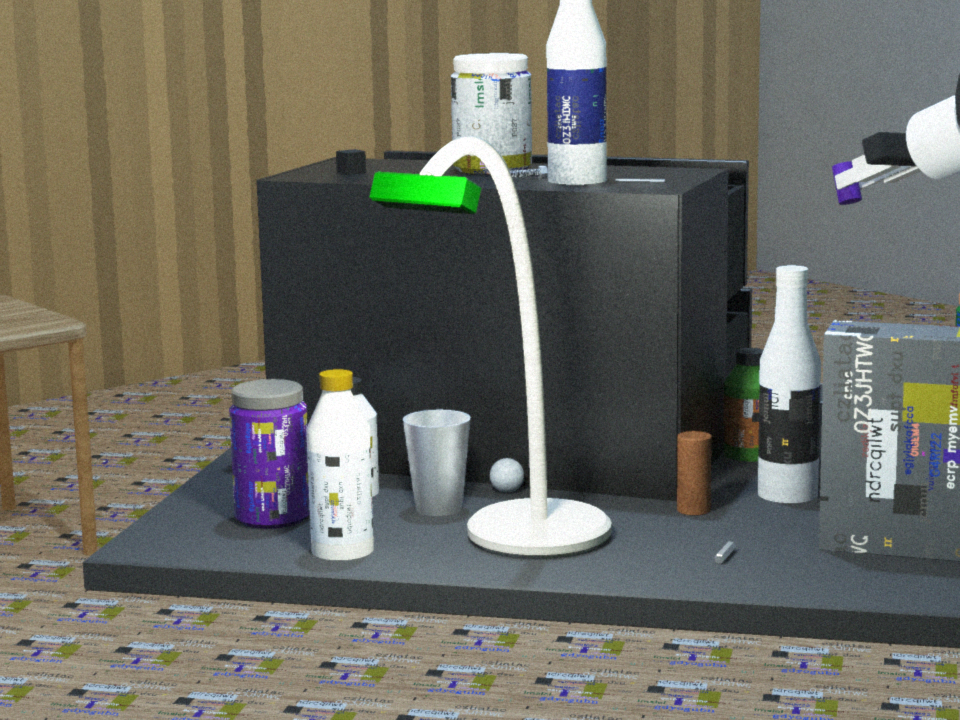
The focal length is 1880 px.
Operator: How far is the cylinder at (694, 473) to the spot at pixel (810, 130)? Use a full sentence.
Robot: distance from the cylinder at (694, 473) to the spot at pixel (810, 130) is roughly 4.51 metres
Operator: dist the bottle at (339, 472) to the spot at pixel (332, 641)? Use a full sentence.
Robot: The direct distance between the bottle at (339, 472) and the spot at pixel (332, 641) works out to 1.56 metres.
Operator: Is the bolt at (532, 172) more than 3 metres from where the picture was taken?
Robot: No.
